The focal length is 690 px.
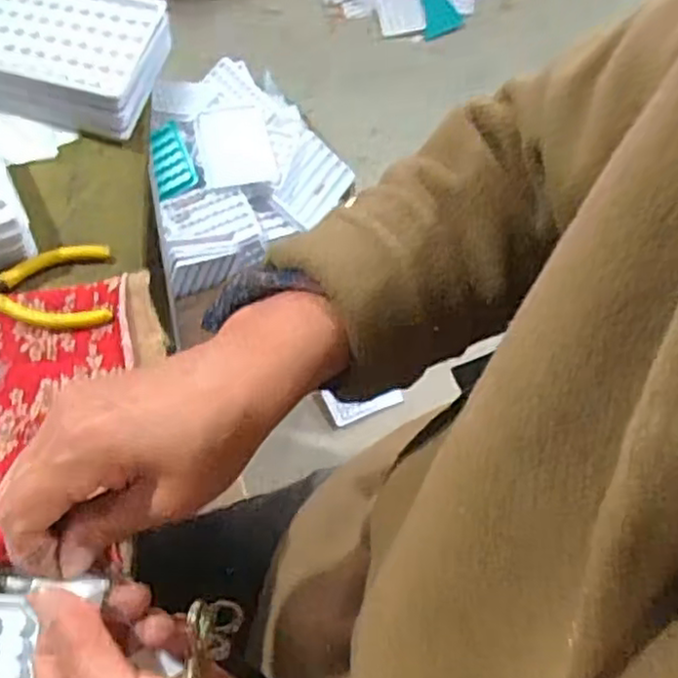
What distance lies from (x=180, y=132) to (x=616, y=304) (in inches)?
33.59

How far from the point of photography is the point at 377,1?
1687 millimetres

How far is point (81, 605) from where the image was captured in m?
0.254

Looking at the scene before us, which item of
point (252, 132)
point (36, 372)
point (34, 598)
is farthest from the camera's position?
point (252, 132)

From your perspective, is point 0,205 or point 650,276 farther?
point 0,205

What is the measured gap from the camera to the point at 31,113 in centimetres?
49.1

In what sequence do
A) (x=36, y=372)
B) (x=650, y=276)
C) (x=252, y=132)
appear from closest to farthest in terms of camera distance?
(x=650, y=276), (x=36, y=372), (x=252, y=132)

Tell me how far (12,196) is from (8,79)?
0.301 feet

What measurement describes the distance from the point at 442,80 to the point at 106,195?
4.398 ft

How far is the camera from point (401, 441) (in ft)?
1.607

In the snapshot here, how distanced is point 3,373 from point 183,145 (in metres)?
0.610

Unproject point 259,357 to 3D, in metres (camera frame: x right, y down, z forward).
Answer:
(-0.033, 0.009, 0.285)

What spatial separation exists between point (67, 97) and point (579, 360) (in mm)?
393

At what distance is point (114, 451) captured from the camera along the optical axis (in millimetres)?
250

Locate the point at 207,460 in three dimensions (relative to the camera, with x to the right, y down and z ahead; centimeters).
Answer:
(-5.2, 4.9, 26.6)

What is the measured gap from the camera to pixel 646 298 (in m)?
0.202

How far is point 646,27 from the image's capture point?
288 mm

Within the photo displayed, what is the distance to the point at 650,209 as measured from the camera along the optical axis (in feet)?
0.659

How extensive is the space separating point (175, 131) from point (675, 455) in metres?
0.901

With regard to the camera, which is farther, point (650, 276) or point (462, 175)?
point (462, 175)

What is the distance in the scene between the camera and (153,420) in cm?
25.9

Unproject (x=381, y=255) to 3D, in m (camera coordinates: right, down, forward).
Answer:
(0.017, -0.033, 0.308)

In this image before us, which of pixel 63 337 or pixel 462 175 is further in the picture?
pixel 63 337
